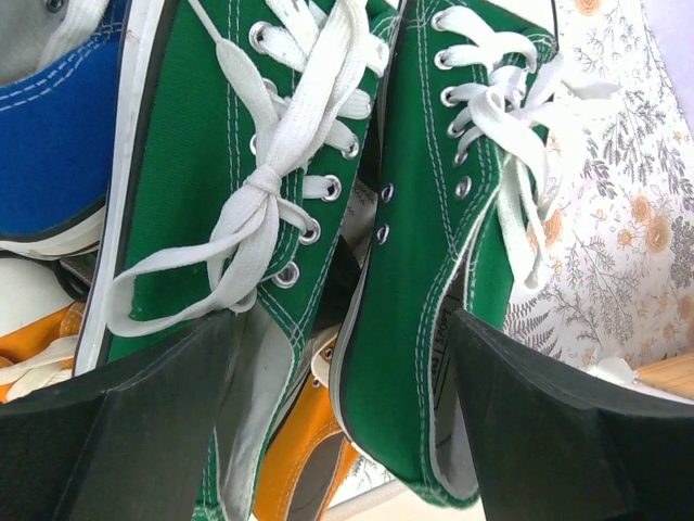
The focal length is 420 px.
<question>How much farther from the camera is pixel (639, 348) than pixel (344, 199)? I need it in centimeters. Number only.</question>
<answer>31.1</answer>
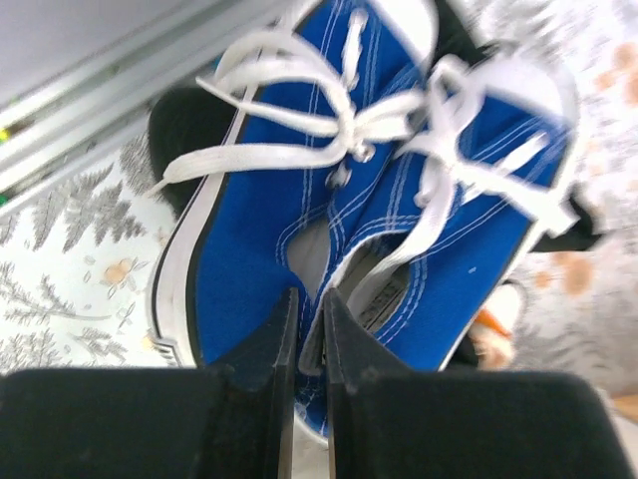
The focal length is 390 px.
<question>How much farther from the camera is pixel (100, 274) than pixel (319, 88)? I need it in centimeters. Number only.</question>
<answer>11.9</answer>
